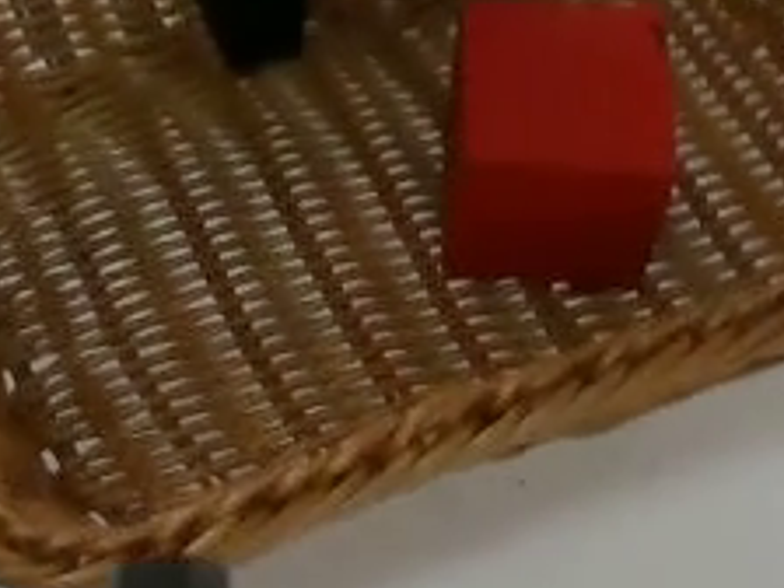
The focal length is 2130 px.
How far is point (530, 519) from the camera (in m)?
0.606
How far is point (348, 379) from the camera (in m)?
0.595
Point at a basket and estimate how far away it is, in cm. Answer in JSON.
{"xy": [152, 306], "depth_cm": 61.0}
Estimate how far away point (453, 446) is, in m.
0.497
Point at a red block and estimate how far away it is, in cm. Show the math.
Position in the image: (565, 103)
Endpoints: (555, 280), (567, 4)
Span in the image = √((567 − 555)² + (280 − 4)²) = 276 px
Actual span ≈ 7.9 cm
Depth = focal length × actual span / span in the image = 2130 × 7.9 / 276 = 61.0 cm
